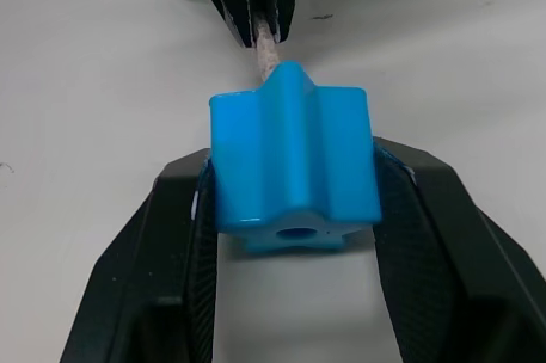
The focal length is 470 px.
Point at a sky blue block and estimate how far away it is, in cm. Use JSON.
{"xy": [293, 166], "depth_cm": 7.6}
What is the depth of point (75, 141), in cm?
11.0
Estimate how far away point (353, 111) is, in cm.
9.0
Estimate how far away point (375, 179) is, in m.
0.08
